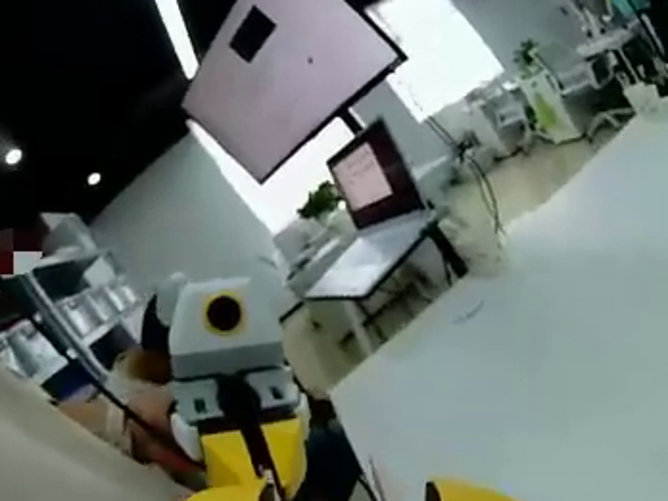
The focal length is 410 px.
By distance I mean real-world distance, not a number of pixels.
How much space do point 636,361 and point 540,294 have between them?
22.9 cm

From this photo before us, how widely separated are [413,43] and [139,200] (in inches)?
151.49

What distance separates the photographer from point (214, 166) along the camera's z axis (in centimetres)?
424.8

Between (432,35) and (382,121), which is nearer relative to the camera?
(382,121)

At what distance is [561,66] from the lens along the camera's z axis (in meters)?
2.978

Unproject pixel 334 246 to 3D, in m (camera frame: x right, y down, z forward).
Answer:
(0.005, -0.021, 2.179)

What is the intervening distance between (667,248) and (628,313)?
0.129m

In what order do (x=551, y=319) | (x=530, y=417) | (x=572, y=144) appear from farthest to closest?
1. (x=572, y=144)
2. (x=551, y=319)
3. (x=530, y=417)

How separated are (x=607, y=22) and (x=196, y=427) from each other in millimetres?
4530

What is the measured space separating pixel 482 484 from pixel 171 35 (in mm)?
2964

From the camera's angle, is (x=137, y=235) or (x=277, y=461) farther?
(x=137, y=235)

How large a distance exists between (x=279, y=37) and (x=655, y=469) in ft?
2.977

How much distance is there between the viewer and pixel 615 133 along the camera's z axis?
2.789 meters

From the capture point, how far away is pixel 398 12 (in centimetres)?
466.1

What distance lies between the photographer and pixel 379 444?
1.605 ft

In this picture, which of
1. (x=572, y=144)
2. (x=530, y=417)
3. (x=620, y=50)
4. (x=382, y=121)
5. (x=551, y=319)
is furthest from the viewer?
(x=572, y=144)

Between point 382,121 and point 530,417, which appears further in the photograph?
point 382,121

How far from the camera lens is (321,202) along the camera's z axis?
9.730 ft

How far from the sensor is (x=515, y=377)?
16.90 inches

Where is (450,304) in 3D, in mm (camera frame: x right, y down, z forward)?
(209, 95, 704)

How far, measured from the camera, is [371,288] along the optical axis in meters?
0.775

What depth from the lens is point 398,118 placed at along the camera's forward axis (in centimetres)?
469.0

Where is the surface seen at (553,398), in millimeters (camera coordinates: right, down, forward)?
(231, 150, 359)
